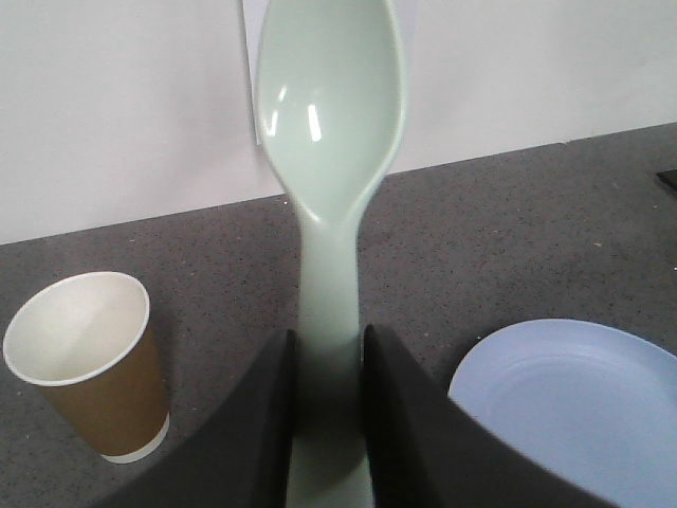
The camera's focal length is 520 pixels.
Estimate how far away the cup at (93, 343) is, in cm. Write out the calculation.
Actual span ~ 13.3 cm
Opposite edges: (39, 292), (168, 414)
Span in the image = sqrt((168 - 39)**2 + (414 - 292)**2) = 178 px
Distance = focal length * actual span / span in the image = 520 * 13.3 / 178 = 38.9 cm
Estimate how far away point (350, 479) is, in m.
0.097
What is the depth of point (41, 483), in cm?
38.6
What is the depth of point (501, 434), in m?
0.396
